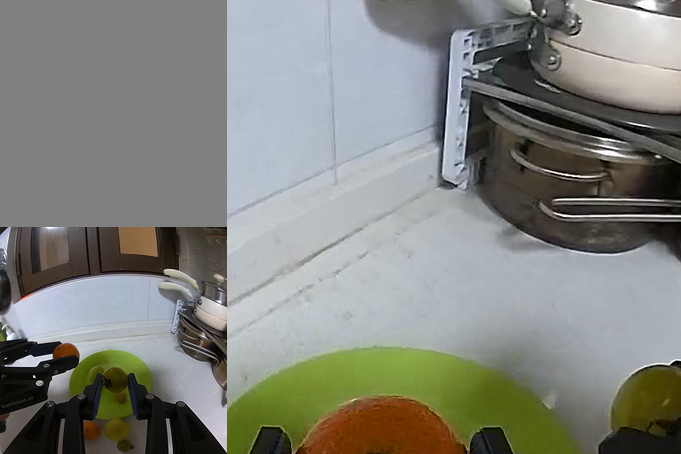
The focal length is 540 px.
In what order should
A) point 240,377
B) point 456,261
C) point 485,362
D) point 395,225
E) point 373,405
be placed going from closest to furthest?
point 373,405 < point 240,377 < point 485,362 < point 456,261 < point 395,225

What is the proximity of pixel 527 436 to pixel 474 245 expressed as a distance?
8.56 inches

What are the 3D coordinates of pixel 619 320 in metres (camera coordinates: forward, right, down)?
(0.407, 0.134, 0.071)

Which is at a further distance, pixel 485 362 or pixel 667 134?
pixel 667 134

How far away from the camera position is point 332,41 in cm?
39.1

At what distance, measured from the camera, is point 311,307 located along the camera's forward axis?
0.386 m

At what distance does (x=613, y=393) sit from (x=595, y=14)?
11.59 inches

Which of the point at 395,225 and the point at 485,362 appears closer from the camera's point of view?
the point at 485,362

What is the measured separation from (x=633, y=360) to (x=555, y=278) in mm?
105

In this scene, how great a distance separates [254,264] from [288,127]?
0.357 feet

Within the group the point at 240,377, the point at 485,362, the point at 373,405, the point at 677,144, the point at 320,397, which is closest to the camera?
the point at 373,405

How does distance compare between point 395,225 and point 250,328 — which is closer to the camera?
point 250,328

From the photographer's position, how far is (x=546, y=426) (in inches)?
11.39

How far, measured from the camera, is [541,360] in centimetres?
36.2

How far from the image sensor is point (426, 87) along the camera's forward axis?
50.8 centimetres

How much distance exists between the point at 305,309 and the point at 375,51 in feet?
0.733

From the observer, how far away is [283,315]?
37.7cm

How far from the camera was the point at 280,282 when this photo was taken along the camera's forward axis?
1.335 feet

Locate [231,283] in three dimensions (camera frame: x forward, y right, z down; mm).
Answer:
(373, -167, 40)

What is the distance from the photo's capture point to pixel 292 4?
34.7cm

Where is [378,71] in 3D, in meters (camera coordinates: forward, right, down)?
(0.446, -0.062, -0.136)

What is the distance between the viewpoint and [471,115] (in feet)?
1.677

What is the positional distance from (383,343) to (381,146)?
0.660ft
